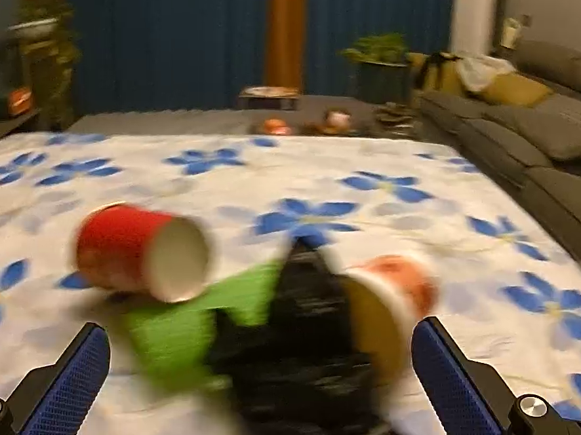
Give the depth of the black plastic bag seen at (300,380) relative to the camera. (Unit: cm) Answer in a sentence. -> From the lens, the black plastic bag seen at (300,380) is about 17.5 centimetres away.
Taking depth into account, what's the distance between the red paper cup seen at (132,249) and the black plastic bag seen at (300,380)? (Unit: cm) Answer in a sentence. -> The segment joining the red paper cup seen at (132,249) and the black plastic bag seen at (300,380) has a length of 11.8 centimetres.
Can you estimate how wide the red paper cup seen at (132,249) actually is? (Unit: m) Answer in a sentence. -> The real-world width of the red paper cup seen at (132,249) is close to 0.050 metres.
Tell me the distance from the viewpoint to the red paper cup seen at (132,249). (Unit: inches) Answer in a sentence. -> In camera coordinates, the red paper cup seen at (132,249) has a depth of 8.8 inches.
